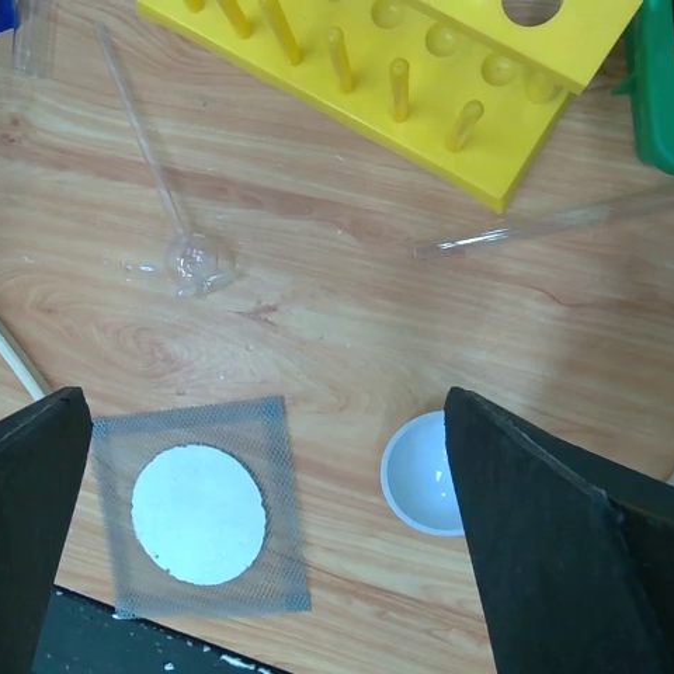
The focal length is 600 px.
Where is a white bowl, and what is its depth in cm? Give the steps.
Location: (417, 475)
Edges: (408, 422), (427, 533)
Size in pixels = √((427 - 408)² + (533 - 422)²) = 113 px
Physical size ≈ 5.8 cm
Depth = focal length × physical size / size in pixels = 600 × 5.8 / 113 = 30.8 cm
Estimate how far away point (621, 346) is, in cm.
30.5
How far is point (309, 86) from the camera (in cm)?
31.7
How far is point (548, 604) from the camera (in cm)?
9.4
